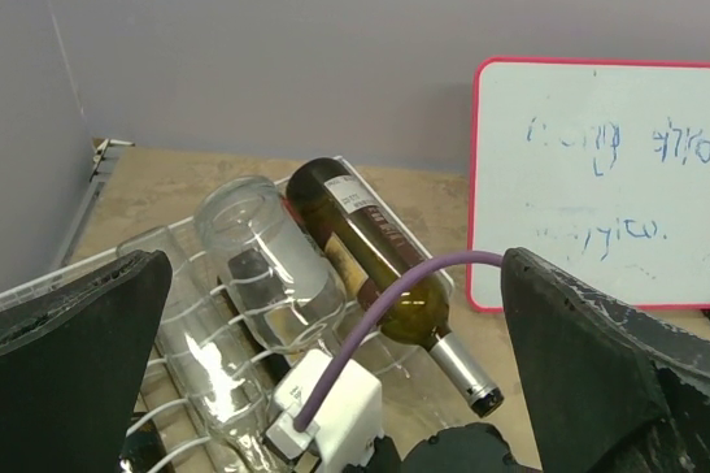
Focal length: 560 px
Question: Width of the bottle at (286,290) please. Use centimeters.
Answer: 8.6cm

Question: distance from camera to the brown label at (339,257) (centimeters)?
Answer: 52.9cm

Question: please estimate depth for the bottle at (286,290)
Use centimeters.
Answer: 48.1cm

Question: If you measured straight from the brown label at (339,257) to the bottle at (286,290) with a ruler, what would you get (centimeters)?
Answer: 6.8cm

